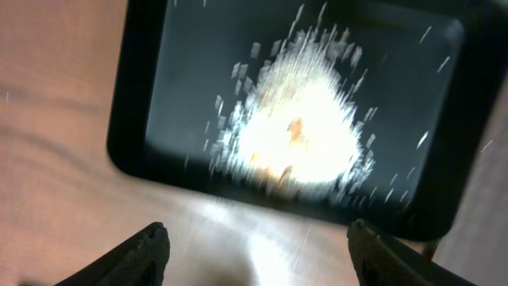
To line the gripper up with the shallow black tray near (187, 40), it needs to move 58 millimeters left.
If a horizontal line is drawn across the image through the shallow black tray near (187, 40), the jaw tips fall below it.
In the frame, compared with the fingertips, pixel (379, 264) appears lower.
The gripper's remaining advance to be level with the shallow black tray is 166 millimeters.
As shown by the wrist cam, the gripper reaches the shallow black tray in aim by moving up.
